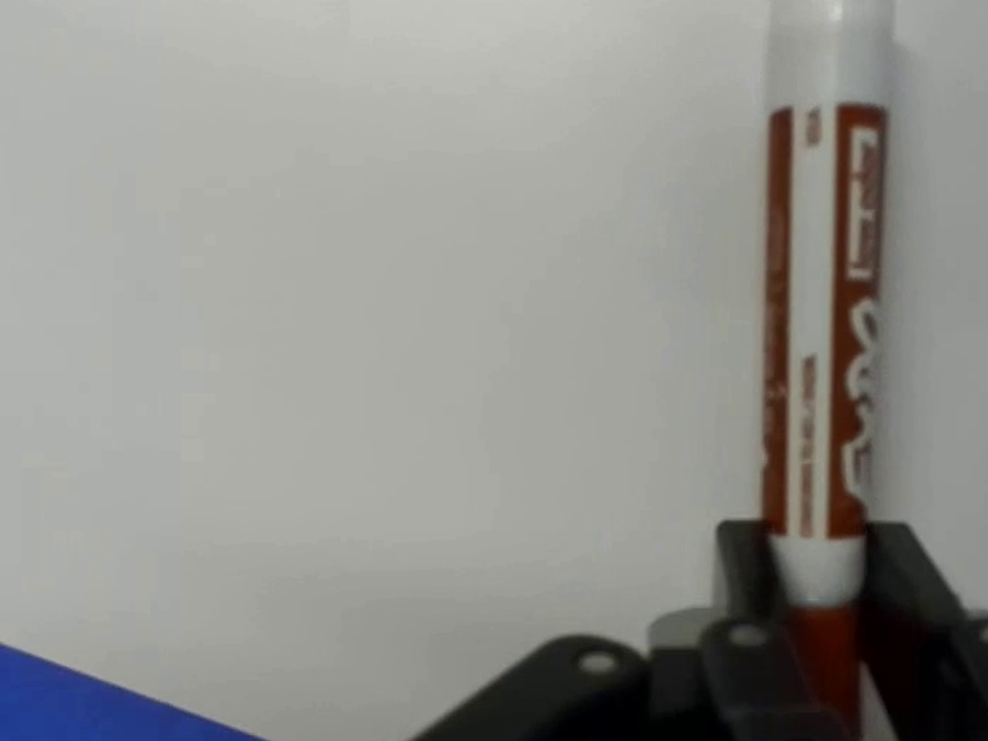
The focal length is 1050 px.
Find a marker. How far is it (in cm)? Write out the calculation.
Pixel: (824, 315)
Edge pixels: (762, 353), (880, 355)
Size in pixels = √((880 − 762)² + (355 − 353)²) = 118 px
True size ≈ 1.8 cm
Depth = focal length × true size / size in pixels = 1050 × 1.8 / 118 = 16.0 cm
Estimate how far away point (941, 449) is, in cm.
17.2
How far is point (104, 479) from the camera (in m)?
0.176
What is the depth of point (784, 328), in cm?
15.6
